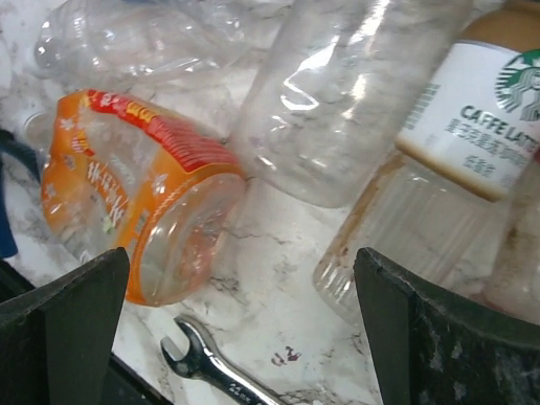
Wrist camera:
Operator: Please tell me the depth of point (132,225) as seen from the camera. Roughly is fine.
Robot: Around 9 inches.
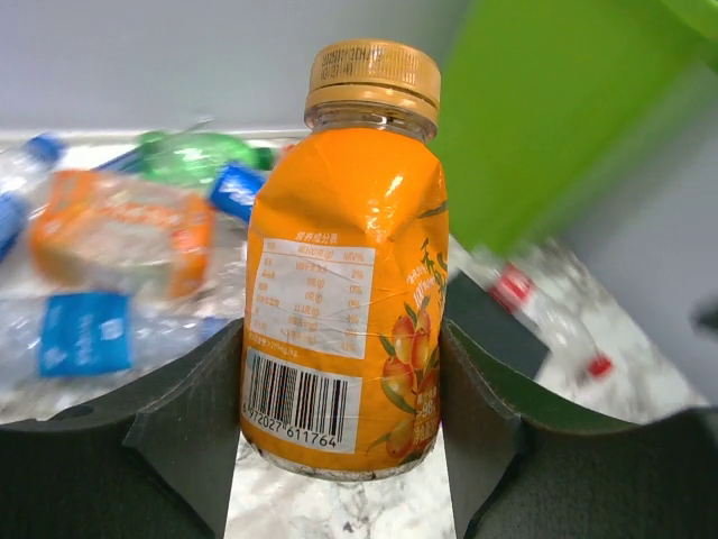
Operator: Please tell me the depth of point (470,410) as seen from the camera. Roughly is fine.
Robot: Around 4 inches.
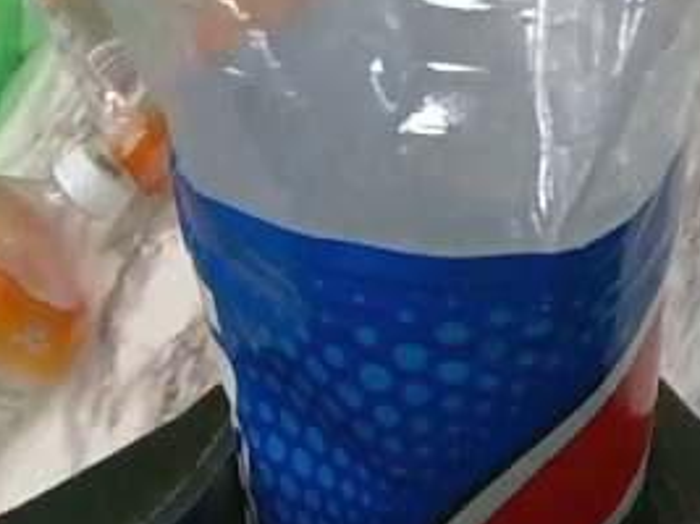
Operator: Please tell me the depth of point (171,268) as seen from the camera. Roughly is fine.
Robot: Around 18 inches.
